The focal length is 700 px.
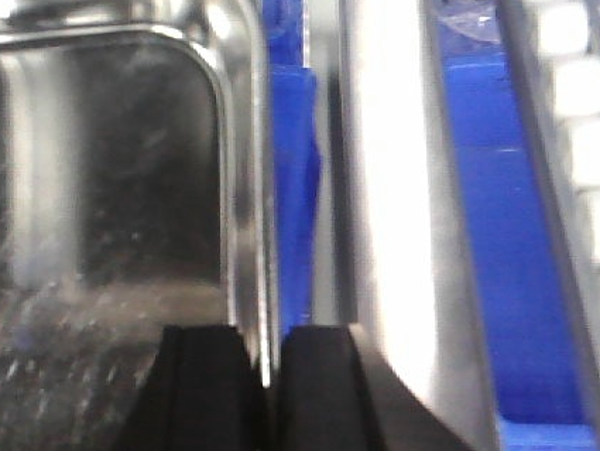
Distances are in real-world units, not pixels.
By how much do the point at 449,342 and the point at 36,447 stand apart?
0.407 feet

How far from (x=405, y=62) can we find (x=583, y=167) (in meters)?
0.08

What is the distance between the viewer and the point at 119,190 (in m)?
0.19

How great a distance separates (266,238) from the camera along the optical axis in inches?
6.99

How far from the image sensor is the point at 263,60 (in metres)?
0.20

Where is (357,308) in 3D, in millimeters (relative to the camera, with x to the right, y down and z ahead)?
(19, 27, 235)

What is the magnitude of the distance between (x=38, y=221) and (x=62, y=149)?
2.1 cm

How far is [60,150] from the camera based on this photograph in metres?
0.20

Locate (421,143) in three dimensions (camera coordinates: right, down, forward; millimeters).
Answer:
(45, -31, 266)

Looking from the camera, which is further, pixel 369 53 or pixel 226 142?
pixel 369 53

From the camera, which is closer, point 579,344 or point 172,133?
point 172,133

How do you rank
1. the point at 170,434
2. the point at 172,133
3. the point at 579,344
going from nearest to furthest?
the point at 170,434, the point at 172,133, the point at 579,344

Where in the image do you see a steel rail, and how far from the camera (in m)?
(393,151), 0.265 m

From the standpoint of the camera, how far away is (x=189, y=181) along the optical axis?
0.18m

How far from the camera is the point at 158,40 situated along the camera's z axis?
199 mm

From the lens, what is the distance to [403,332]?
0.752 feet

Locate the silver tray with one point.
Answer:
[13, 151]

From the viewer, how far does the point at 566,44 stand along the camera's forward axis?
0.32 m

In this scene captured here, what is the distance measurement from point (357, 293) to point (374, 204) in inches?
1.39
